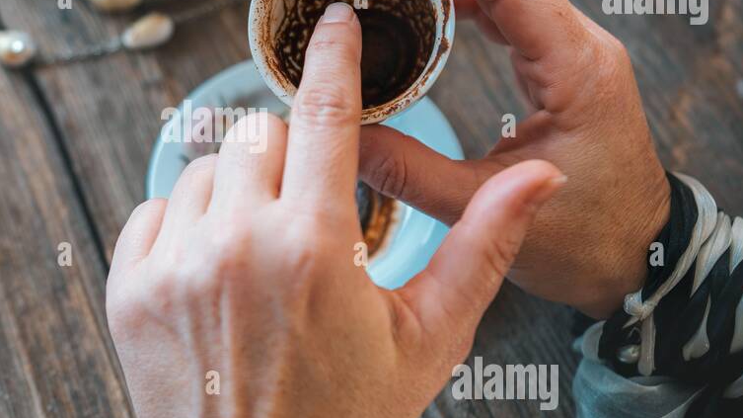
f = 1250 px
The spot at (68, 19) or the spot at (487, 359), farther from camera?
Answer:
The spot at (68, 19).
Along the viewing direction, how far away is the white saucer at (258, 97)? Round it.
Answer:
Approximately 18 inches.
What's the distance from my viewpoint to the spot at (619, 292)? Round it.
Answer:
Approximately 16 inches.
